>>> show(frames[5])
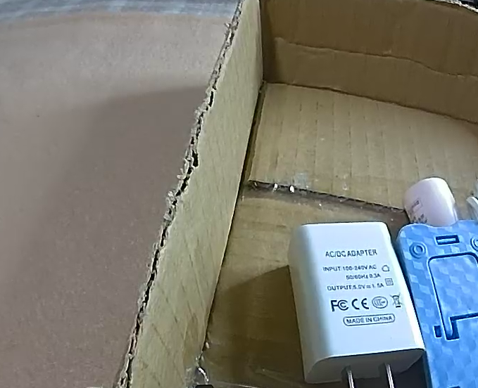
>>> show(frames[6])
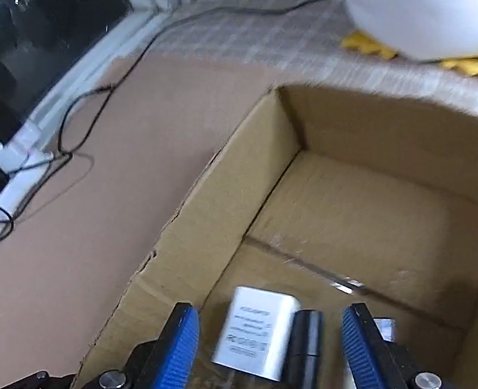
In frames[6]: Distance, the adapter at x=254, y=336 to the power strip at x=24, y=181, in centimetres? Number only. 36.8
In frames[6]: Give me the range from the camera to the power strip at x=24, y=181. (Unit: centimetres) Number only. 39.7
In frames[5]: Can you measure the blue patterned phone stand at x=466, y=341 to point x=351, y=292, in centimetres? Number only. 4.1
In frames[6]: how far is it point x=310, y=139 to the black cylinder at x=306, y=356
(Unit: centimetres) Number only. 15.0
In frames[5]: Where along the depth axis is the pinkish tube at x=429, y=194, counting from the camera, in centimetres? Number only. 15.4
